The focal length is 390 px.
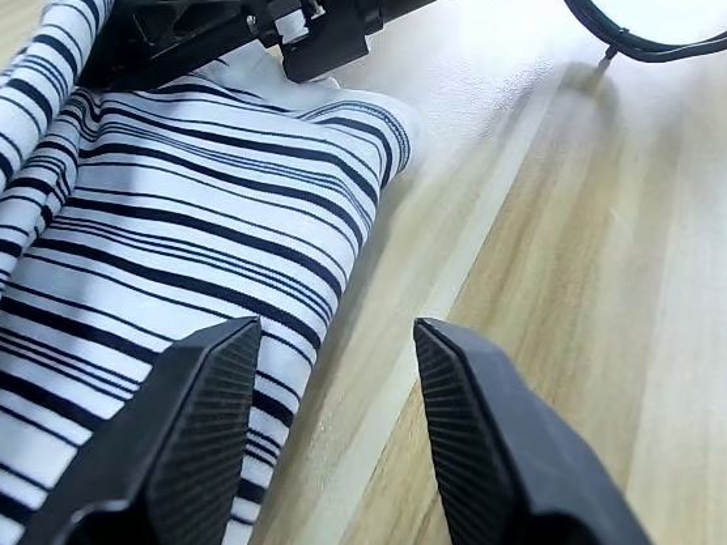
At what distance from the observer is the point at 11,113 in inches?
3.56

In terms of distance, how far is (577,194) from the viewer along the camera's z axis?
0.559ft

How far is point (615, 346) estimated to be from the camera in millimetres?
129

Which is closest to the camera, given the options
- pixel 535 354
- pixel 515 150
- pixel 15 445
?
pixel 15 445

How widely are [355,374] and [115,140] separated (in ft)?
0.346

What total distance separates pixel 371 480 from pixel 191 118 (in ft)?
0.414

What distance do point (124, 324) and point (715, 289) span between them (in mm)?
195

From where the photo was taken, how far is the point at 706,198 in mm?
177

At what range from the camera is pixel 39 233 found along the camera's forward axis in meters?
0.107

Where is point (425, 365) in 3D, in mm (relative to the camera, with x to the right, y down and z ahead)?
(15, 22, 92)

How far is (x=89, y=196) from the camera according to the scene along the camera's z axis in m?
0.117

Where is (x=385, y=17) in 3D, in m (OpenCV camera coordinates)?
(0.007, -0.085, 0.142)

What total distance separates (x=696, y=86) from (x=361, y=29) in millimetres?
198

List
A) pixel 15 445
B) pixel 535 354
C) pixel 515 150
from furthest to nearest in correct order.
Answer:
pixel 515 150 > pixel 535 354 > pixel 15 445

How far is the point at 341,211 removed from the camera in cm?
11.9

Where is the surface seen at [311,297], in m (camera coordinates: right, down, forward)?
(-0.014, 0.007, 0.106)

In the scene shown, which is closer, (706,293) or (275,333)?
(275,333)

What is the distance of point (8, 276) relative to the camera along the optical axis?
9.1 cm

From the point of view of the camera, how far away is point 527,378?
4.73 inches

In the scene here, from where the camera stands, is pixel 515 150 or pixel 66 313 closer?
pixel 66 313

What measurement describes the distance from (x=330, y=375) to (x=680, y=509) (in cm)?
10.0

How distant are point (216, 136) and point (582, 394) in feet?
0.457

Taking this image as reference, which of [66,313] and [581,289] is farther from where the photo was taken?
[581,289]
